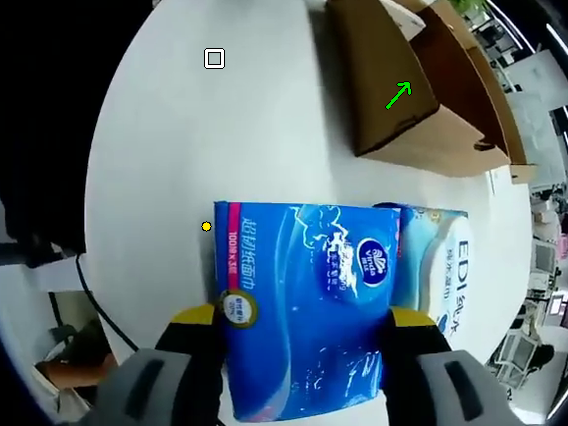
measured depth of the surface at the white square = 5.7 in.
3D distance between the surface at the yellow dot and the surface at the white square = 6.0 in.
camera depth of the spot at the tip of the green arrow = 3.7 in.
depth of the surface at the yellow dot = 5.3 in.
